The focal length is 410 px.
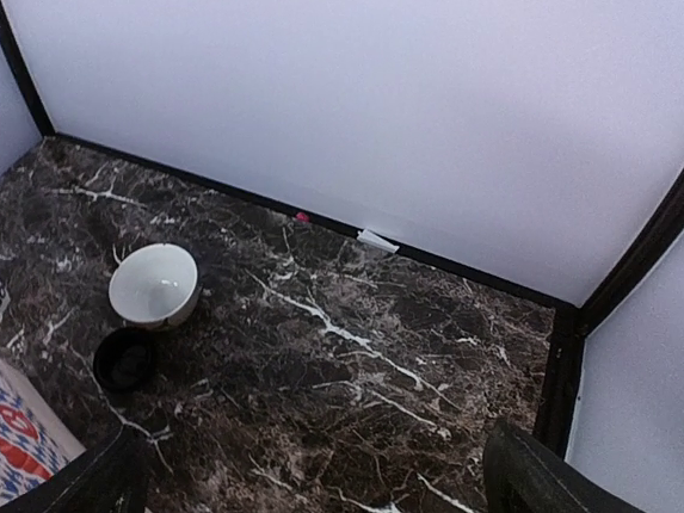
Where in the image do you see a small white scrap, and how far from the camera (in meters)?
(379,241), 0.602 meters

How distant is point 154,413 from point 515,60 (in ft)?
1.782

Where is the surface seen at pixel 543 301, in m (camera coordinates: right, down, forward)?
(0.293, 0.066, 0.544)

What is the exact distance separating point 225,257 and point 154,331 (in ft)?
0.510

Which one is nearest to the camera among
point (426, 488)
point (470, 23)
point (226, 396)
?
point (470, 23)

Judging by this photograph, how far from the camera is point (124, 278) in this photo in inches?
18.46

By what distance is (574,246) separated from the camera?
0.473 m

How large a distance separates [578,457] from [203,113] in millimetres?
711

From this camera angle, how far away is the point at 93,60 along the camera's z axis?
572 millimetres

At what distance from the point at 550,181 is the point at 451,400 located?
275 mm

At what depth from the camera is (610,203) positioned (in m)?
0.406

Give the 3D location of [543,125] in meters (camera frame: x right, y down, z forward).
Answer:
(0.214, -0.135, 0.381)

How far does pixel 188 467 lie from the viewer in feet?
1.258

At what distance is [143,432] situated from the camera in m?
0.402

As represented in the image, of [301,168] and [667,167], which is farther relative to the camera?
[301,168]

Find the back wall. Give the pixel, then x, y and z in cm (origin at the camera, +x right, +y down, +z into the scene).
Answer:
(302, 67), at (-4.5, -22.5, 45.1)

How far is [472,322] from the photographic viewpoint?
50.8cm

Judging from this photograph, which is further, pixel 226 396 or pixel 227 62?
pixel 227 62

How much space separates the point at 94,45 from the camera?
54.6cm
